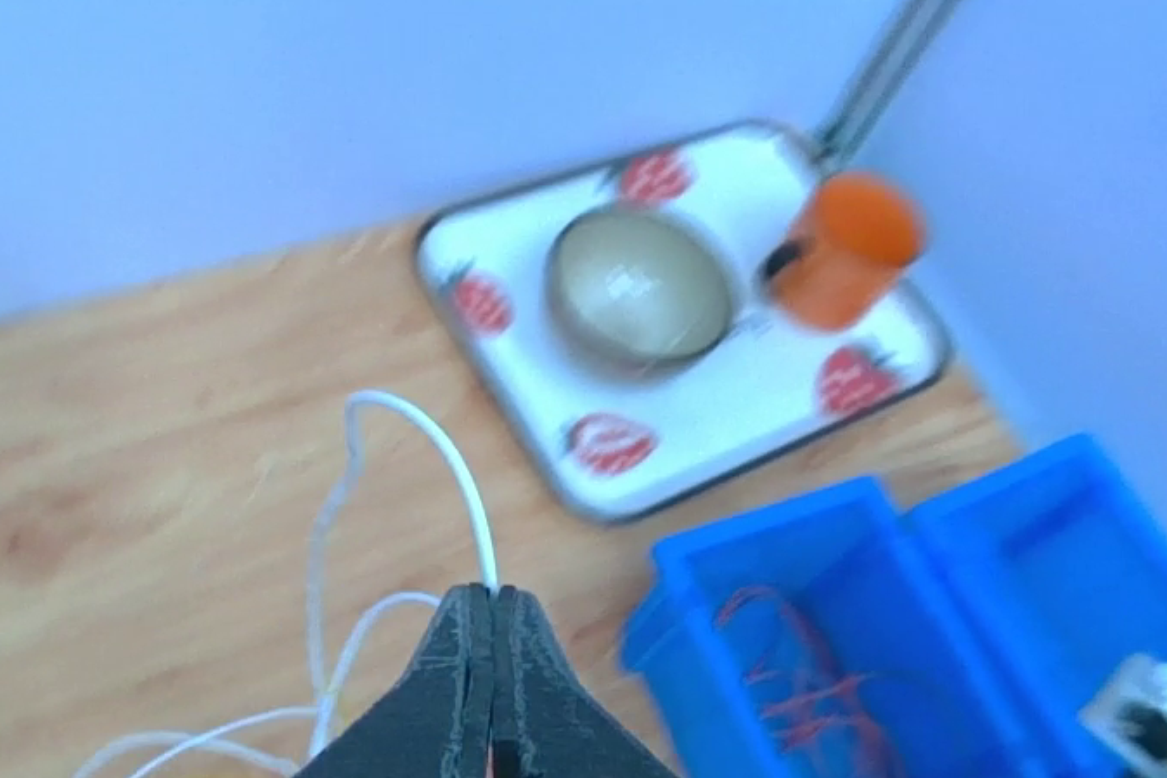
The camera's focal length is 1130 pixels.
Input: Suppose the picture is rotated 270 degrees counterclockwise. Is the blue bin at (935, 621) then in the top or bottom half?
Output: bottom
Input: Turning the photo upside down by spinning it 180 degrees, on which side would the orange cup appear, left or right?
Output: left
